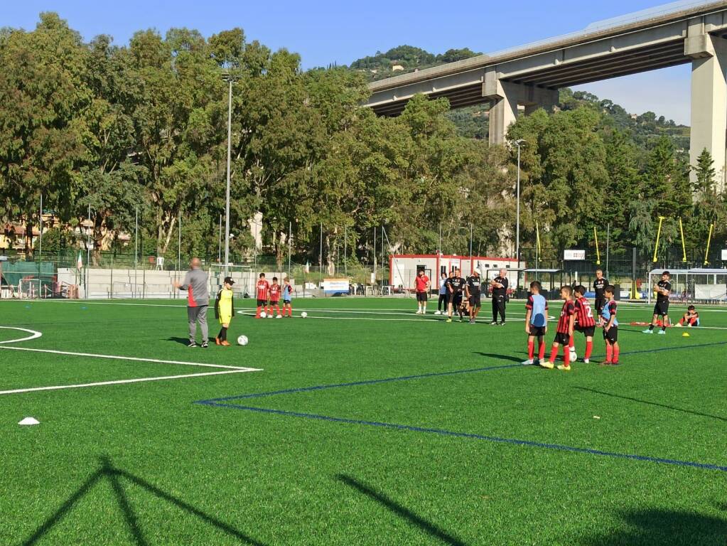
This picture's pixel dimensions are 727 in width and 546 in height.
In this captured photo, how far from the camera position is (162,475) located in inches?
288

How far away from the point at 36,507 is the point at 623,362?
13.5 meters

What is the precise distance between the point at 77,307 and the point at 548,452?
36.5 meters

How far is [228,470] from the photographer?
7.50 m

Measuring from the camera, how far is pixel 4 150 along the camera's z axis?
191 ft

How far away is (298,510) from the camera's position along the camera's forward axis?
6.36 metres

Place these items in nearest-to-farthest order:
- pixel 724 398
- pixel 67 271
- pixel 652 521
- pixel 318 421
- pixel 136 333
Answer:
pixel 652 521 < pixel 318 421 < pixel 724 398 < pixel 136 333 < pixel 67 271

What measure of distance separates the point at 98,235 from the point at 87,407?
211ft

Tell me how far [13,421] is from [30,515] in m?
3.88

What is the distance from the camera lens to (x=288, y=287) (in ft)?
112

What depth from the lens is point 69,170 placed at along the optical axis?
6028 cm

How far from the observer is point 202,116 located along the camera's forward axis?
69688 mm

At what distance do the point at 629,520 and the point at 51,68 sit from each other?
6079 centimetres

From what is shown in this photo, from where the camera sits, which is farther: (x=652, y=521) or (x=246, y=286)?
(x=246, y=286)

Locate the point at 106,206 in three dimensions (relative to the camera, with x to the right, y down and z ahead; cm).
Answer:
(-1975, -510, 7025)

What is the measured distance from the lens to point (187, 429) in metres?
9.38

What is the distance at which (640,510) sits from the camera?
6.50 metres

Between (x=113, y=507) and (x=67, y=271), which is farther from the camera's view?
(x=67, y=271)

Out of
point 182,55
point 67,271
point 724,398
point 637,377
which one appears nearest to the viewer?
point 724,398

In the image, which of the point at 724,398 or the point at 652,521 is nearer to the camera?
the point at 652,521

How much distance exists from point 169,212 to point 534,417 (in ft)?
225

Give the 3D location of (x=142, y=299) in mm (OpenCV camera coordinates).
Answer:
(-13166, 1588, 54500)

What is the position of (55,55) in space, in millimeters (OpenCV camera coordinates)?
(-21673, -15341, 64438)
